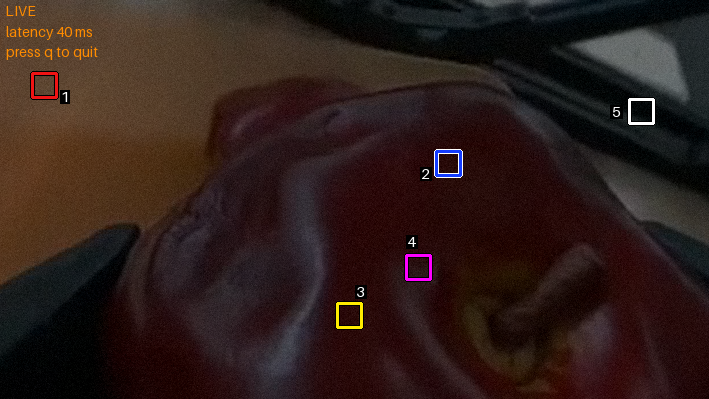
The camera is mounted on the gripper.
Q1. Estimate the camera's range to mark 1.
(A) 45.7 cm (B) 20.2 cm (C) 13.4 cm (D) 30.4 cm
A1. D

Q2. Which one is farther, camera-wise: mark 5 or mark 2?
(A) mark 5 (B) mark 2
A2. A

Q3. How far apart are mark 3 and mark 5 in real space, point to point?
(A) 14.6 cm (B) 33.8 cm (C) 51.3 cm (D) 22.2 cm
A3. C

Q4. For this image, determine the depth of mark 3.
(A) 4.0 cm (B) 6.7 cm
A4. B

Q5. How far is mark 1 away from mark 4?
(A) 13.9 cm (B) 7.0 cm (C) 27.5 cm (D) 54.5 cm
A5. C

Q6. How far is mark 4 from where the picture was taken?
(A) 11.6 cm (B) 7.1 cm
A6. B

